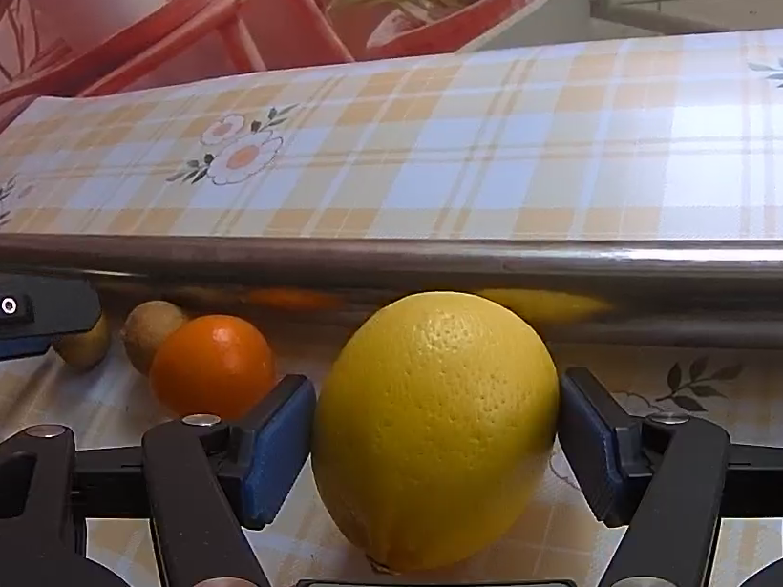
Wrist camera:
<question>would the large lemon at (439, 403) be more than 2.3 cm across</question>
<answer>yep</answer>
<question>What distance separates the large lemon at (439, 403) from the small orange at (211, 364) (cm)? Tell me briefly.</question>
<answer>Straight line: 10.5 cm.</answer>
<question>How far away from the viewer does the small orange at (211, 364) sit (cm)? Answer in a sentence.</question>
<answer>I'd say 19.7 cm.</answer>
